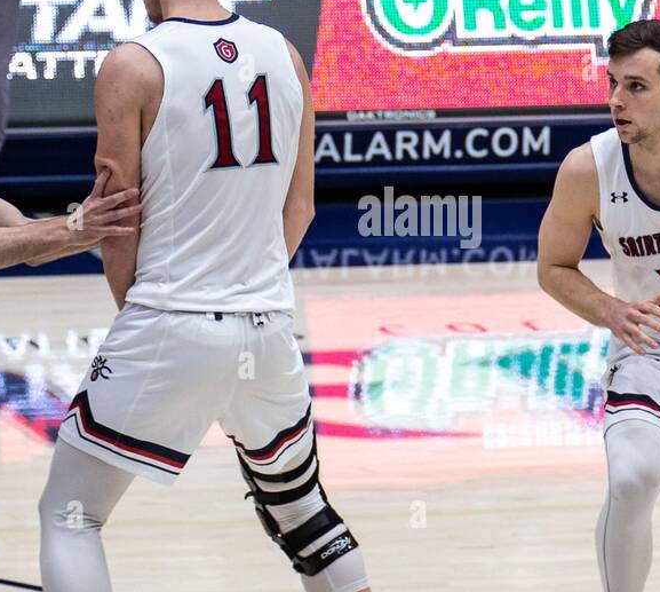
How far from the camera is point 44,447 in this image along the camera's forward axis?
7.06 m

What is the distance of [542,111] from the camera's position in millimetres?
10352

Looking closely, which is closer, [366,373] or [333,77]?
[366,373]

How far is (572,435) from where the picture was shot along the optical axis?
7187mm

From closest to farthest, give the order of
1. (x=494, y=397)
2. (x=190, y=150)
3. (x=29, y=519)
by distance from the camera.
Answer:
(x=190, y=150)
(x=29, y=519)
(x=494, y=397)

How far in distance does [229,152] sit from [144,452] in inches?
24.1

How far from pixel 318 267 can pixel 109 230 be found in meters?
4.98

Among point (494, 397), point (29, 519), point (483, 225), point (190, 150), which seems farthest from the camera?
point (483, 225)

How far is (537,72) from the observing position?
10.3 meters

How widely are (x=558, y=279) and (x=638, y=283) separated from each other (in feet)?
0.66

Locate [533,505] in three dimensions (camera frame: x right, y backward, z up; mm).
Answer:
(588, -6532, -605)

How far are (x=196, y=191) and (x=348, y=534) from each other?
799 millimetres

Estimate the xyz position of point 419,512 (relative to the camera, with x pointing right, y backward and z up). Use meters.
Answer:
(0.25, -6.47, -0.62)

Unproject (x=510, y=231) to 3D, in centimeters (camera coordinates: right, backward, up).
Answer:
(80, -995, 28)

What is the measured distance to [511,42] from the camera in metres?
10.3

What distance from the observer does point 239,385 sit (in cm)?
453

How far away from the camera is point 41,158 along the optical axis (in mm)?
10084

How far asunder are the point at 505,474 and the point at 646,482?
6.12ft

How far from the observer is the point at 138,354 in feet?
14.6

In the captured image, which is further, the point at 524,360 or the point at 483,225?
the point at 483,225

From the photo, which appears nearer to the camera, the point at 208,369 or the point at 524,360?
the point at 208,369

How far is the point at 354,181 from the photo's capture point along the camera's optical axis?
1031 centimetres

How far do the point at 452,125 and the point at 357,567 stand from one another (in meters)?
5.78
